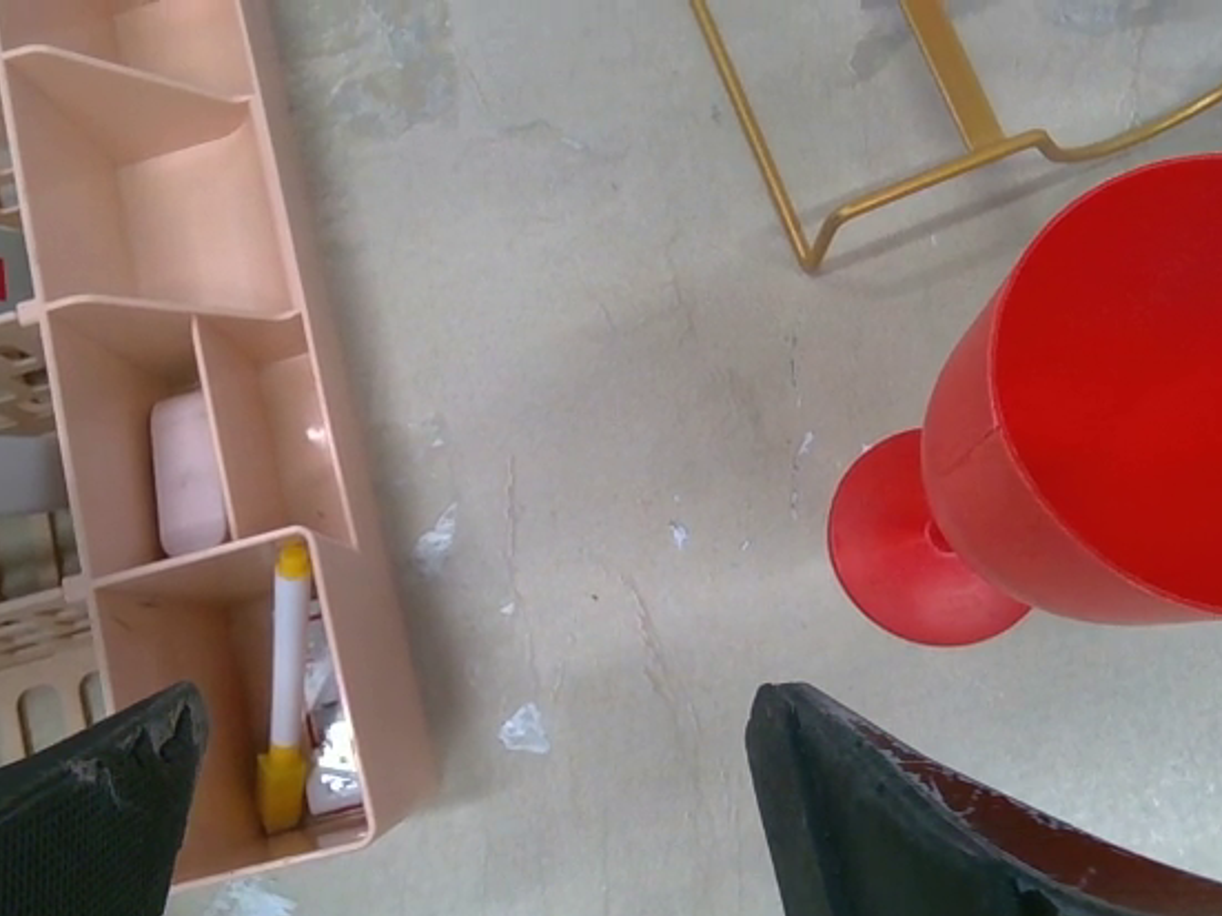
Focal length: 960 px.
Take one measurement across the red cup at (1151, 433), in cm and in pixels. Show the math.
Actual span ≈ 7.9 cm
Endpoints: (1131, 172), (1167, 621)
Span in pixels = √((1167 - 1131)² + (621 - 172)²) = 450 px
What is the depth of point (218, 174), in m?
0.332
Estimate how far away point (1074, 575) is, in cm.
16.6
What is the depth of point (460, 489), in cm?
33.8
